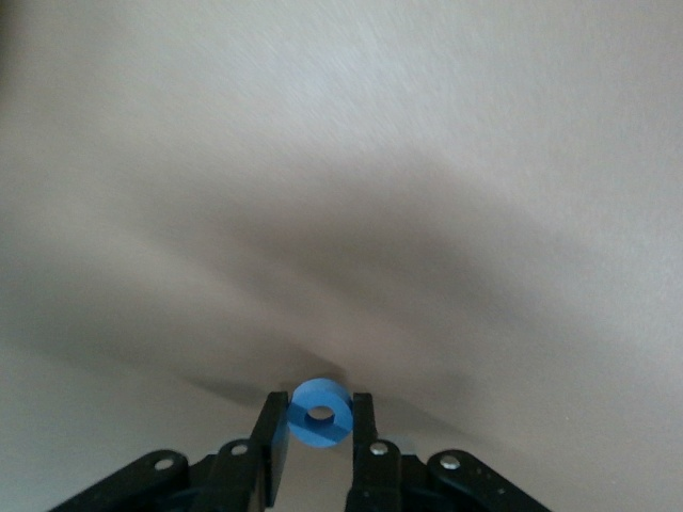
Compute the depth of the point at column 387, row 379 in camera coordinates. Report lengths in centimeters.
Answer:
16.6 cm
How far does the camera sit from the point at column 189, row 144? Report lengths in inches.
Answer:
5.7 in
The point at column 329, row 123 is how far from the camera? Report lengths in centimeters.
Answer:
14.0 cm
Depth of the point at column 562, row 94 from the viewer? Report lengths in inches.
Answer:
5.3 in
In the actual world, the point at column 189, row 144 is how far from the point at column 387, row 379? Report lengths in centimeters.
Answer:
11.6 cm
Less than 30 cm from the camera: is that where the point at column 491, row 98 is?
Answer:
yes
